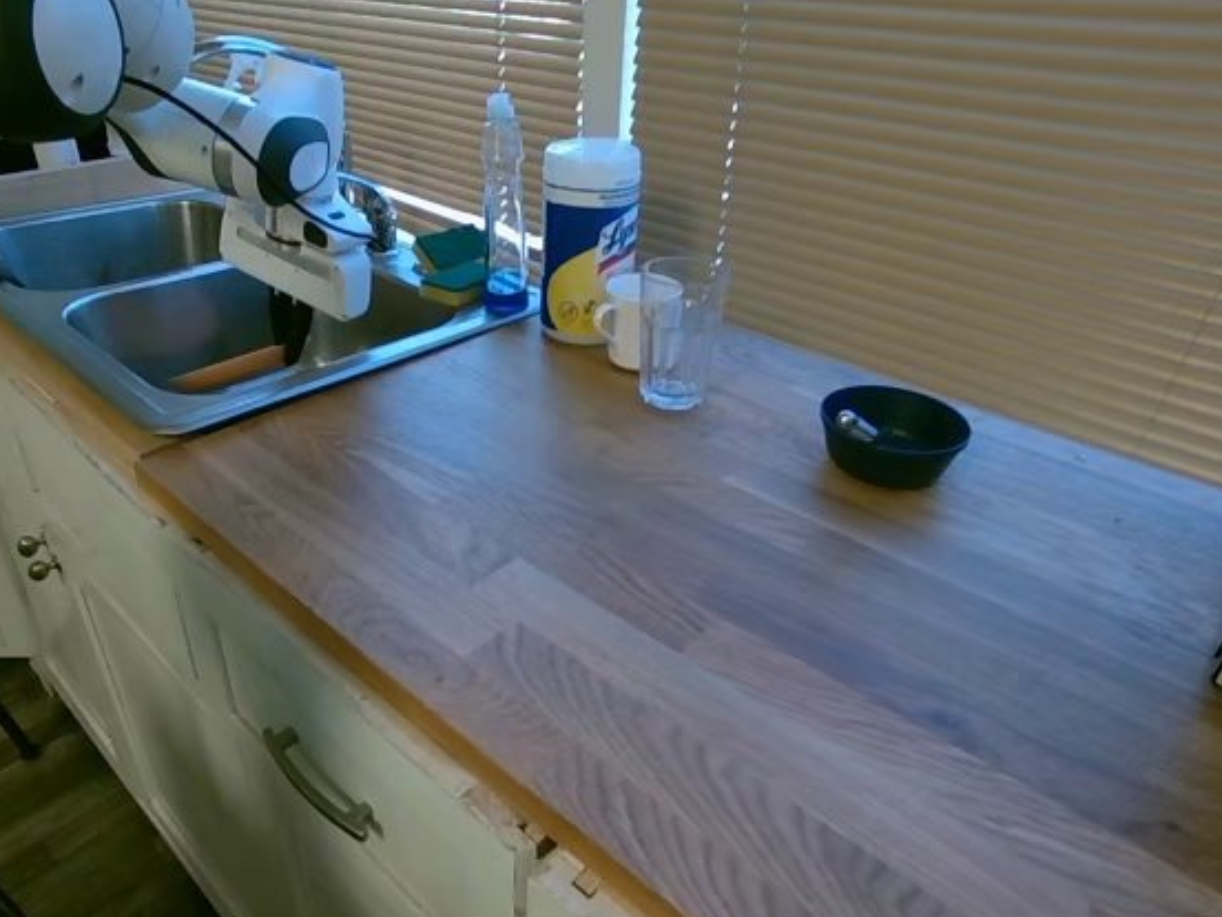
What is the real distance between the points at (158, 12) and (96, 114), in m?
0.155
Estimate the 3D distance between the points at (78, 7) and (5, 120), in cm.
6.5
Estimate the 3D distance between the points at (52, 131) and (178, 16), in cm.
19.8
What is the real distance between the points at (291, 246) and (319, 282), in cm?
4.8
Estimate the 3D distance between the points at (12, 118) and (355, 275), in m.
0.516
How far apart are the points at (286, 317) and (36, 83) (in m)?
0.606
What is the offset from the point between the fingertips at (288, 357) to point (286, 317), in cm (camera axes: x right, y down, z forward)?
0.9, -4.1, -4.2
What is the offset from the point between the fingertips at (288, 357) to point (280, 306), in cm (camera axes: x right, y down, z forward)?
0.1, -5.3, -4.4
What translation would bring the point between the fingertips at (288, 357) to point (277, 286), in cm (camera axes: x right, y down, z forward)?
0.2, -7.4, -5.6
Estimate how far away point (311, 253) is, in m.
0.928
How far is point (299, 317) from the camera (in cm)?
100.9
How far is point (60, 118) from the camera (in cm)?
43.2
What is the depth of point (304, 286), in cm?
96.8
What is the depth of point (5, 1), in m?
0.393
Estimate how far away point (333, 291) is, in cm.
94.6
